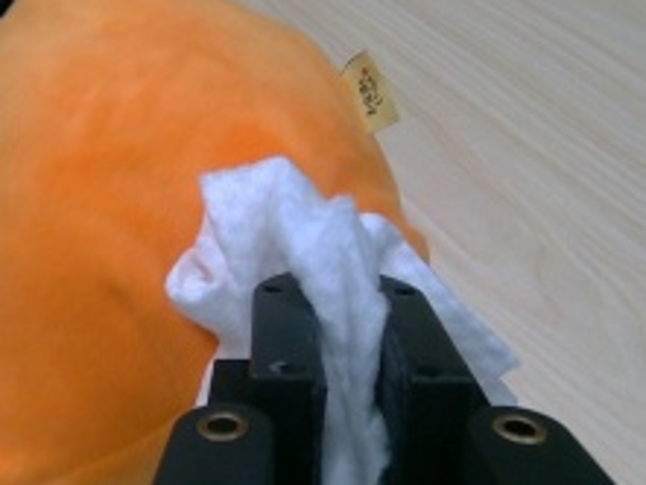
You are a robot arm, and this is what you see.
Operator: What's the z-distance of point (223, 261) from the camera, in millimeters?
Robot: Around 99 millimeters.
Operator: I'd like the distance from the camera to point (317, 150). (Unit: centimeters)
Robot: Depth: 12.4 centimeters.
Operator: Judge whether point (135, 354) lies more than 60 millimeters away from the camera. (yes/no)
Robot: yes
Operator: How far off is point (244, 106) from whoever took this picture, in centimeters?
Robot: 13.1 centimeters, roughly.
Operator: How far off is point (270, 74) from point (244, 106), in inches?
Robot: Close to 0.5 inches.
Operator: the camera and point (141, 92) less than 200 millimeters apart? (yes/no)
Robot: yes
